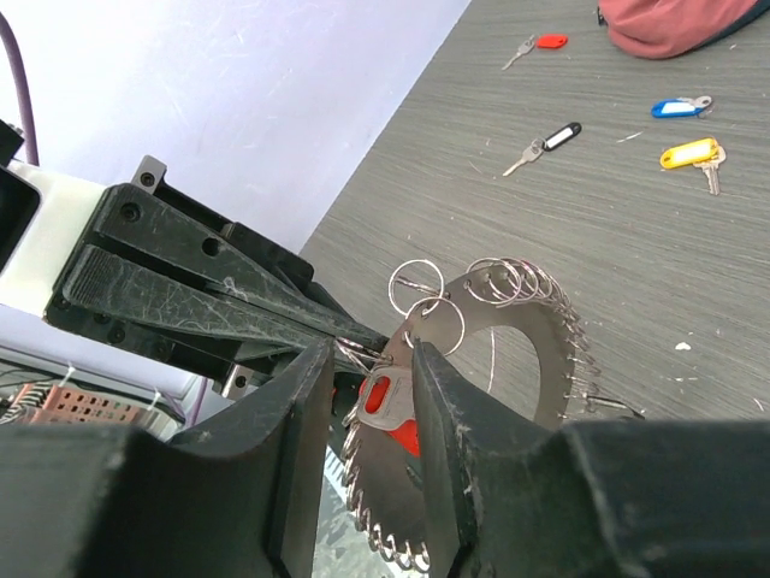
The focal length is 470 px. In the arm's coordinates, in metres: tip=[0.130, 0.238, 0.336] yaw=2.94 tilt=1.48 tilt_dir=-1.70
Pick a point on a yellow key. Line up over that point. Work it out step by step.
Yellow key: pixel (704, 149)
Spot straight below the gripper: (639, 500)
Error right in the image ≈ 0.143 m
Error up in the image ≈ 0.286 m
Image right, in the arm's axes = (cos(yaw), sin(yaw)) = (cos(2.94), sin(2.94)) = (-0.980, 0.200)
Image up, in the arm's axes = (-sin(yaw), cos(yaw)) = (-0.200, -0.980)
Move = error right × image right + error up × image up = 0.143 × (-0.980, 0.200) + 0.286 × (-0.200, -0.980) = (-0.197, -0.252) m
New position = tip + move = (0.130, 0.238) + (-0.197, -0.252) = (-0.067, -0.014) m
Distance to move = √((-0.197)² + (-0.252)²) = 0.320 m
Lined up to begin with (within 0.02 m)? 0.320 ≥ 0.02, so no
